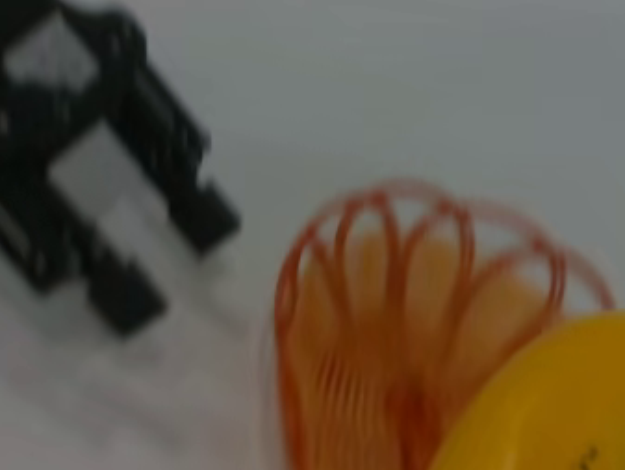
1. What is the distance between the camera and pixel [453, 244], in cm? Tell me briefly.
Close to 38.4 centimeters.
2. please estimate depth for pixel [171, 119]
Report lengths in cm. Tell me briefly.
Pixel [171, 119] sits about 34.1 centimeters away.
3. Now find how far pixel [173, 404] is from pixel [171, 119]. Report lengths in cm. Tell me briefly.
Somewhere around 8.7 centimeters.
